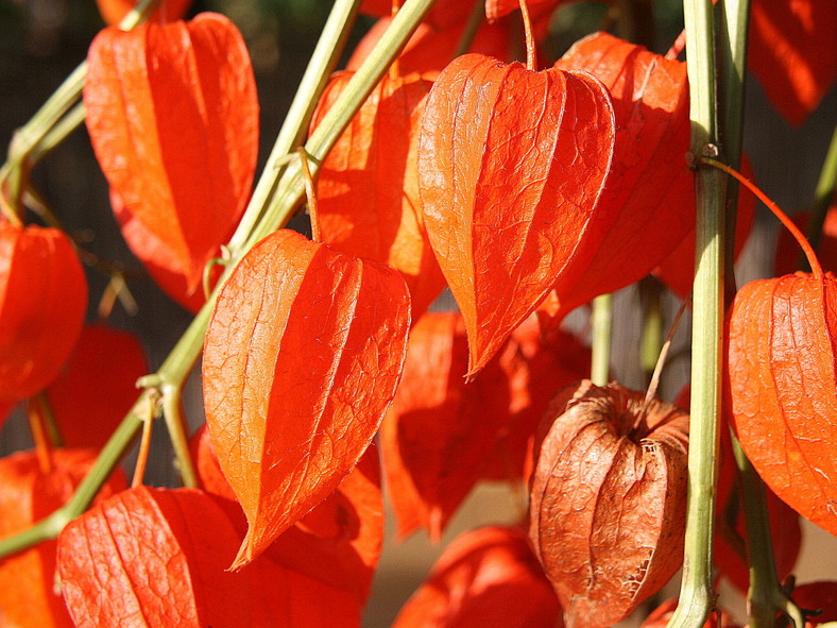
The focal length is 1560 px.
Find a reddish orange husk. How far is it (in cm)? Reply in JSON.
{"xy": [297, 376], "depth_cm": 25.0}
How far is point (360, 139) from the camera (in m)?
0.28
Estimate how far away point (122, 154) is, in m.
0.30
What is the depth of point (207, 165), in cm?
29.8
